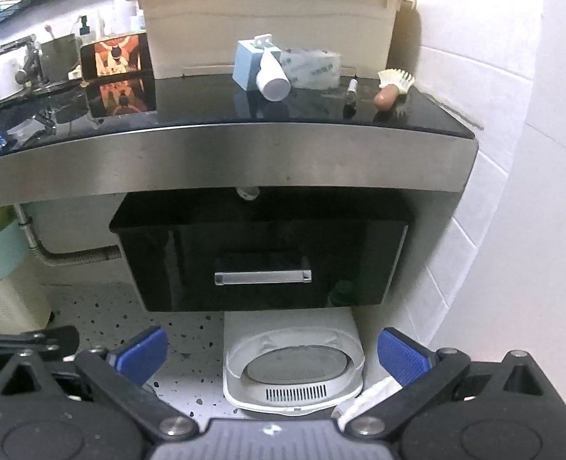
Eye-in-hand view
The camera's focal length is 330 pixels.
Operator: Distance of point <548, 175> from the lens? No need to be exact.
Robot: The camera is 0.22 m from point <548, 175>.
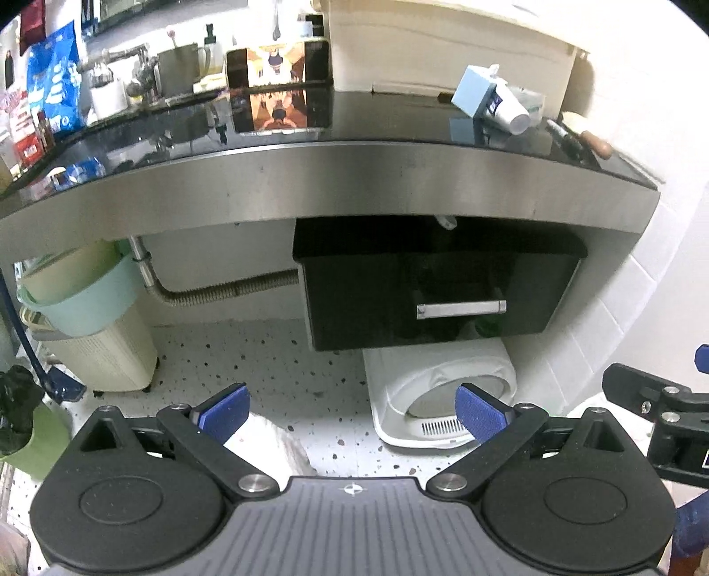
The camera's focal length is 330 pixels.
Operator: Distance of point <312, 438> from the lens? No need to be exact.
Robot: The camera is 0.84 m from point <312, 438>.
